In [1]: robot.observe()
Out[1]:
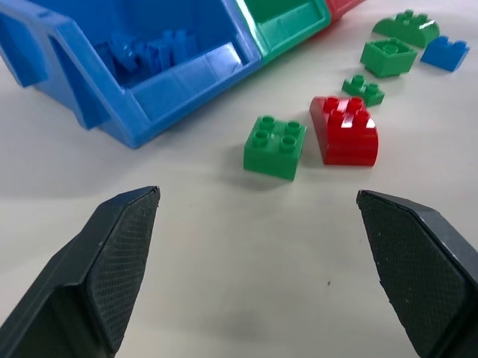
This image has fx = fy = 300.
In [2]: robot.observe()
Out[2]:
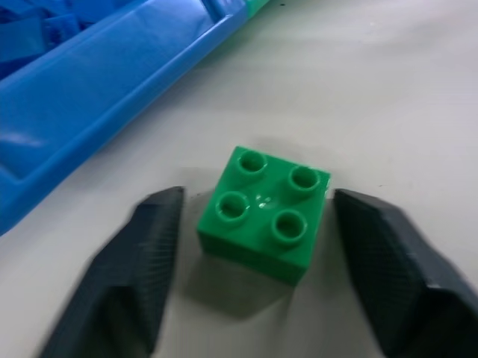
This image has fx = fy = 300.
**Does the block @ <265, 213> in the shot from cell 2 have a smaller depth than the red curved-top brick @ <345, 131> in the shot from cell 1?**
Yes

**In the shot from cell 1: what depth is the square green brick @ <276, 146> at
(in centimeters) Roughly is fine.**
17

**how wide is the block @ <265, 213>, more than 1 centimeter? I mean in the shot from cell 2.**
Yes

